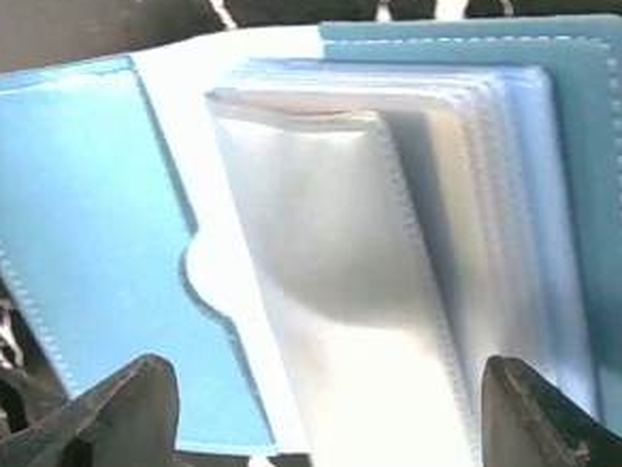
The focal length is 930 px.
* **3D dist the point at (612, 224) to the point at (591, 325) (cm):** 2.1
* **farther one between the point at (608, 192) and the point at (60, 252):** point at (60, 252)
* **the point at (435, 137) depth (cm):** 13.9
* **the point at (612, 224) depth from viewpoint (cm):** 14.3
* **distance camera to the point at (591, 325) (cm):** 15.4
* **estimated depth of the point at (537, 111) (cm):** 13.7
